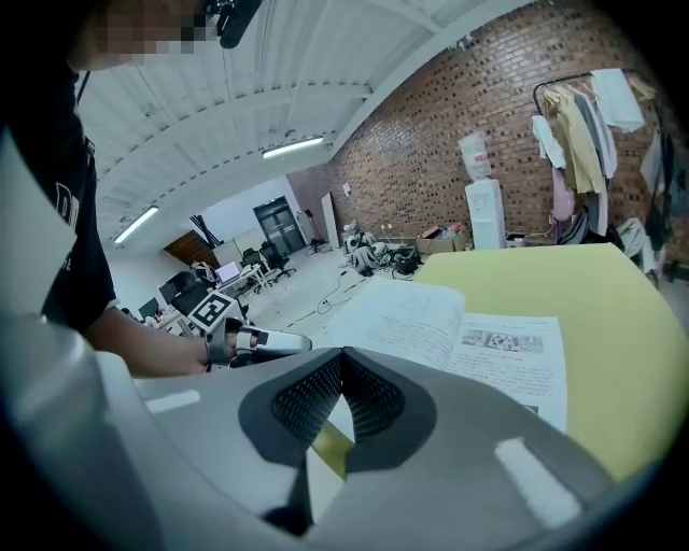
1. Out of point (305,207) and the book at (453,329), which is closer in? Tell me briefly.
Going with the book at (453,329).
